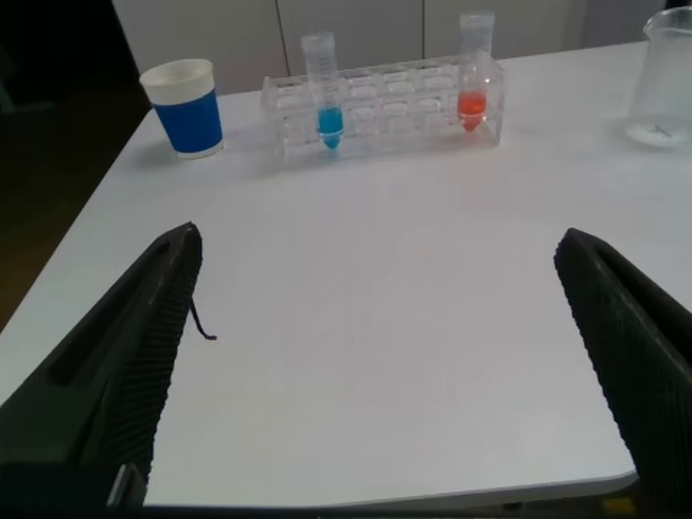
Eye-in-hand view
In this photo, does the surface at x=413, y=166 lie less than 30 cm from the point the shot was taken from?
no
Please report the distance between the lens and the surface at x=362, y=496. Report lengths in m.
0.238 m
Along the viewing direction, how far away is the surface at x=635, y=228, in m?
0.367 m
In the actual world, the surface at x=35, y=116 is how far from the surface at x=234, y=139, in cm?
302.9 cm
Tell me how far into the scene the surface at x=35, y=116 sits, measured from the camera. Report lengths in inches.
112.5 in
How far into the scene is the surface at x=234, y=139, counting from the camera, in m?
0.558 m
